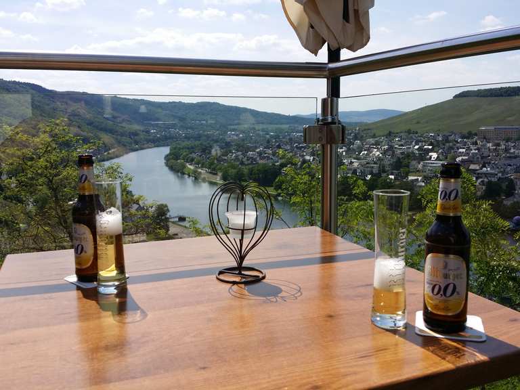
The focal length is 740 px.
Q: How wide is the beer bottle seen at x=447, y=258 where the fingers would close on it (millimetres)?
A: 57 millimetres.
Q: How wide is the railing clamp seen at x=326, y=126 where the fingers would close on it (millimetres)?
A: 107 millimetres.
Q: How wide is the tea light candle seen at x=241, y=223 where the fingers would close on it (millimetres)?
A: 57 millimetres.
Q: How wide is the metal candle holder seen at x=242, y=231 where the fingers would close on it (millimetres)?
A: 105 millimetres.
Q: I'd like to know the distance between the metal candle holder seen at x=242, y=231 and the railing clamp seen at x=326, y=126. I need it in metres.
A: 0.441 metres.
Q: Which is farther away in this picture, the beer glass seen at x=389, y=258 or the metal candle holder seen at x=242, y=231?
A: The metal candle holder.
